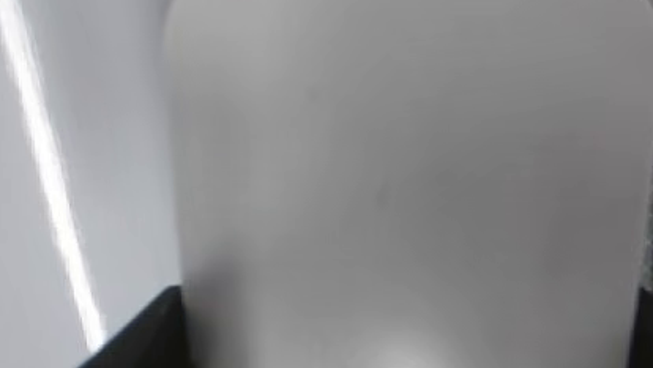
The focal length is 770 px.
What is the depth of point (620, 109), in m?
0.093
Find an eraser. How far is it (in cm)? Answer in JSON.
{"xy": [404, 141], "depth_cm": 9.6}
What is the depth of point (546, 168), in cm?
9.6
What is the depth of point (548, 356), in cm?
10.4
